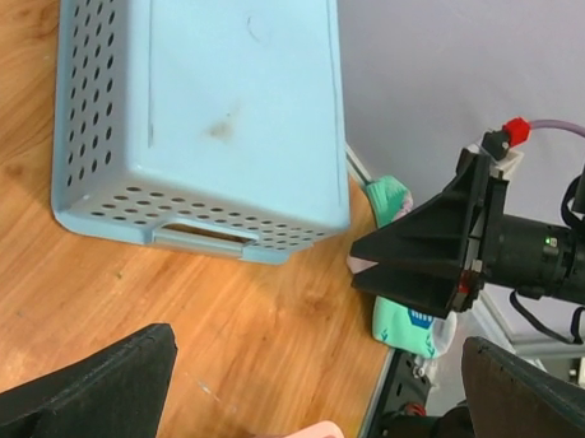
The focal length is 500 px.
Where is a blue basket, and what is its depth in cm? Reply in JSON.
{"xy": [200, 113], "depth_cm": 30.2}
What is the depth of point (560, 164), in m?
0.555
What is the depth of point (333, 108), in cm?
40.3
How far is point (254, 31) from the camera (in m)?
0.347
